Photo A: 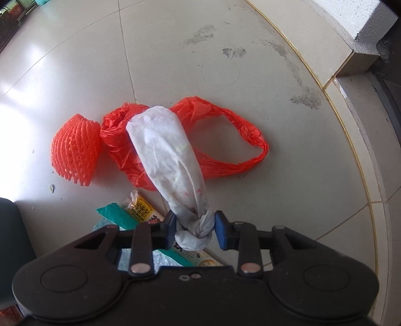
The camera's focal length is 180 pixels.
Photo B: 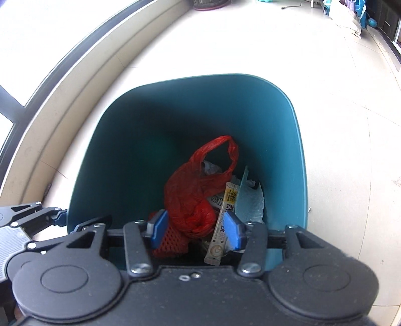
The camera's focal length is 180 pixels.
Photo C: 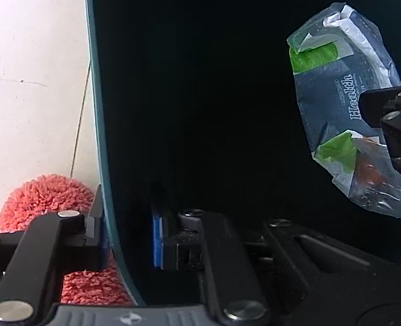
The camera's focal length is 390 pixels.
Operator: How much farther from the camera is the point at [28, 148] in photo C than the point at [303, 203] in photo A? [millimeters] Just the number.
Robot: 237
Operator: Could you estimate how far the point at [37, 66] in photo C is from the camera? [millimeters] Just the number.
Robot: 457
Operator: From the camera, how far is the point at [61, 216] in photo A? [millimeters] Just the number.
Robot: 220
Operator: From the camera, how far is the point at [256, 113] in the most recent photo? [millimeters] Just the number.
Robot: 368
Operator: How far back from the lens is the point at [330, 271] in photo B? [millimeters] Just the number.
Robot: 47
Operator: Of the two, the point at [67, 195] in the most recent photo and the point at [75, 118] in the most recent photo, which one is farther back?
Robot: point at [75, 118] in the most recent photo
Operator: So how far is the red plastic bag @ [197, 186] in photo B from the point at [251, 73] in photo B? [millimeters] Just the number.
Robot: 469
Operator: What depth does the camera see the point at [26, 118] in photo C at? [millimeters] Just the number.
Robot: 443
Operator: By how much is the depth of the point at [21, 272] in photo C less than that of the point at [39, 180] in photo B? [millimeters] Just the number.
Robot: 510
